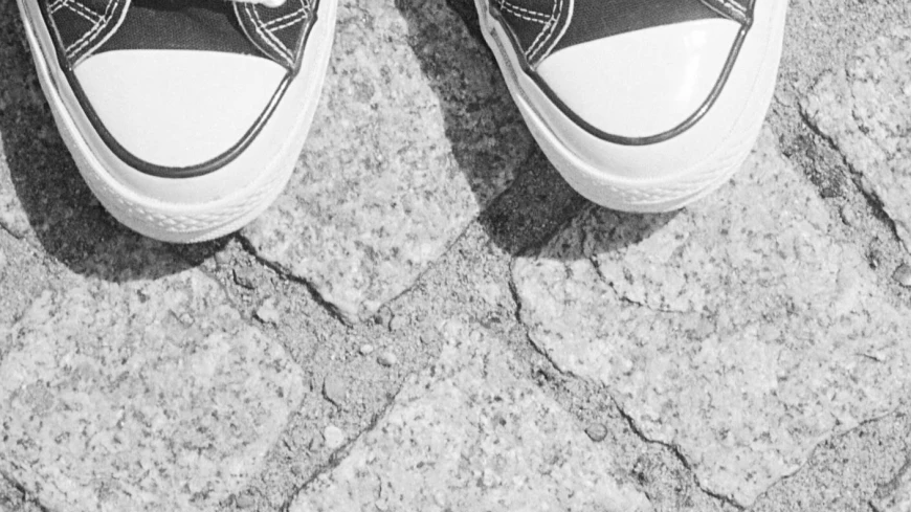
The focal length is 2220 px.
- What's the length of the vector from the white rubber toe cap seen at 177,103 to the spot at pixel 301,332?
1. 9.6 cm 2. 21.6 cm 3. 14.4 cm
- 1.
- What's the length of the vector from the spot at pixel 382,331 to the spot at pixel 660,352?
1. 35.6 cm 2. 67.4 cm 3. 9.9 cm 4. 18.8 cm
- 3.
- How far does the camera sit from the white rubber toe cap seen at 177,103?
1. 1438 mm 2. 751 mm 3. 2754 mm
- 2.
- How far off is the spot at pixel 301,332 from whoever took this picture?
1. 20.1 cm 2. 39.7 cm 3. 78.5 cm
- 3.
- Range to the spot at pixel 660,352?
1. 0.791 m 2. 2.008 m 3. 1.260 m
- 1.
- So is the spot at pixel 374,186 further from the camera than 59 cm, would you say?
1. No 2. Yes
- 2.
